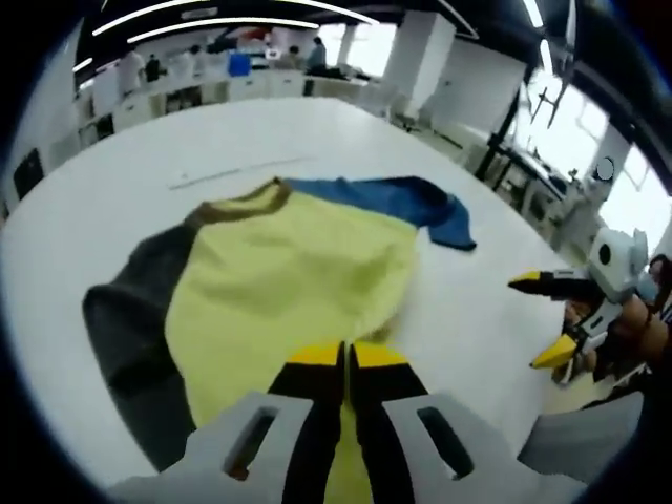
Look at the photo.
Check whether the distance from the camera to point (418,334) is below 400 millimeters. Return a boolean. True
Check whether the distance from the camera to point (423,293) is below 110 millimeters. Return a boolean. False
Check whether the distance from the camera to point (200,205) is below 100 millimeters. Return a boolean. False
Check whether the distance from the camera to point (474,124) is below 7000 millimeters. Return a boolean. True
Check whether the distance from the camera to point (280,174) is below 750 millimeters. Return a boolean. True
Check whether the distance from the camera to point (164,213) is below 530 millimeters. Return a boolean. True
